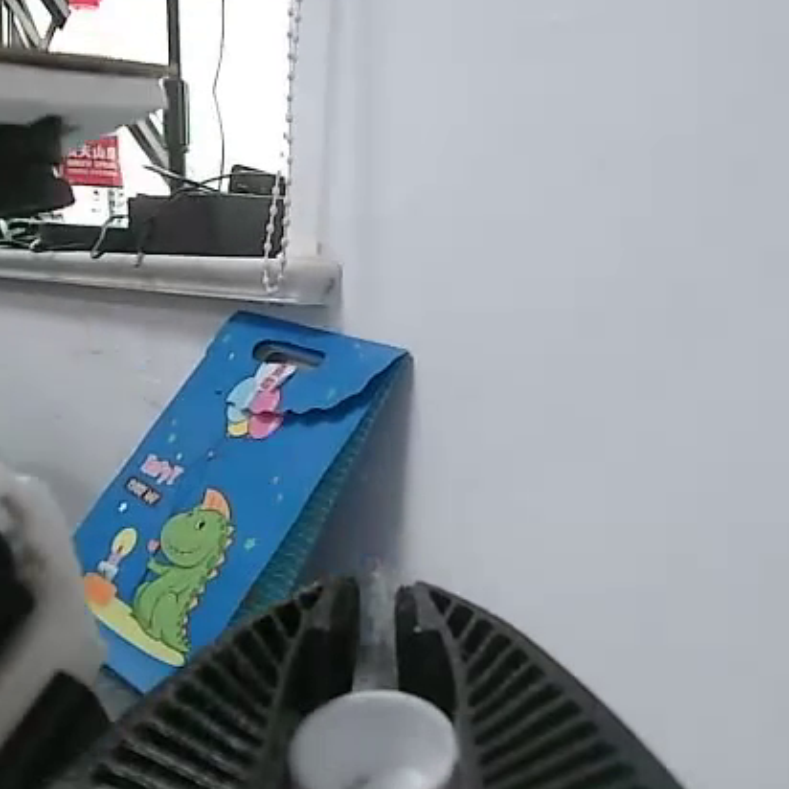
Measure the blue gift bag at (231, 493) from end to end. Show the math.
Real size: about 26.3 cm
Edge pixels: (107, 666), (345, 337)
Size in pixels = sqrt((345 - 107)^2 + (666 - 337)^2) = 406 px
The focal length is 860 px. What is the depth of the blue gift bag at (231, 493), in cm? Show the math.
Distance = focal length * real size / size in pixels = 860 * 26.3 / 406 = 55.7 cm
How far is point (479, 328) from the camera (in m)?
0.540
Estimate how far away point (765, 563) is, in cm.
43.4
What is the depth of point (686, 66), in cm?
44.1
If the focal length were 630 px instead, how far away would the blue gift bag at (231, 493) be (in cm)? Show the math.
Distance = focal length * real size / size in pixels = 630 * 26.3 / 406 = 40.8 cm
